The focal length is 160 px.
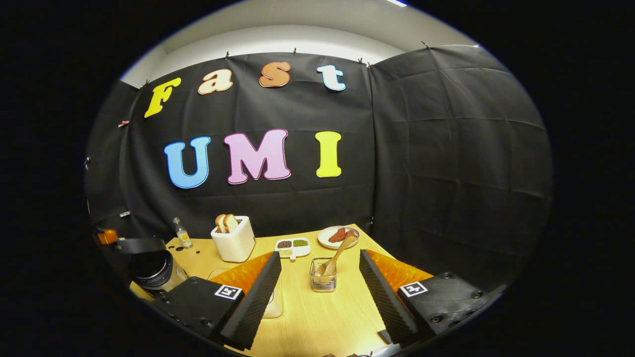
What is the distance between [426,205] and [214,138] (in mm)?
1277

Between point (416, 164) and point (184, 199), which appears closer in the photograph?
point (184, 199)

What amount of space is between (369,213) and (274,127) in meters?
0.934

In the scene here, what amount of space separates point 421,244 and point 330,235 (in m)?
0.594

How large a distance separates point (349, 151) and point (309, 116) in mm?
368

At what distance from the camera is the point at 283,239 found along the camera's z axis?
0.746 m

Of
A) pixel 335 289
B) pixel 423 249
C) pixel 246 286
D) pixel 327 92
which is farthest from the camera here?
pixel 327 92

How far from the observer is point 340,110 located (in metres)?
0.979

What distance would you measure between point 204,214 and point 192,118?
0.630m

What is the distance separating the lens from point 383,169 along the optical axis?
1075mm

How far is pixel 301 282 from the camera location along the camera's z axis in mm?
427

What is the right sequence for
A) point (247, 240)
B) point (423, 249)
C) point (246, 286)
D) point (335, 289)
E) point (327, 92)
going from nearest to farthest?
point (246, 286) < point (335, 289) < point (247, 240) < point (423, 249) < point (327, 92)

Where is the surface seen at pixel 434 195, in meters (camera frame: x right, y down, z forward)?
(0.674, 0.085, 0.746)

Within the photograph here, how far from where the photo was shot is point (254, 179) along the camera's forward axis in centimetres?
80.7

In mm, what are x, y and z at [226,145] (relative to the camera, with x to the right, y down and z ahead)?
(-488, -224, 723)

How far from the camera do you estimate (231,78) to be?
0.660 metres

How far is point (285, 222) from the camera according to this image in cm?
89.6

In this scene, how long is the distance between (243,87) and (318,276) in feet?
3.563

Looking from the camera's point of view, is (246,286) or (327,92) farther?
(327,92)

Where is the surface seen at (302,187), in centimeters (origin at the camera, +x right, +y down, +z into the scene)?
(-9.4, 3.2, 91.7)

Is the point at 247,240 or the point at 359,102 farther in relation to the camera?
the point at 359,102

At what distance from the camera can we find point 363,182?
1.080 metres

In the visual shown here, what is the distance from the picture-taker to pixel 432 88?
687mm
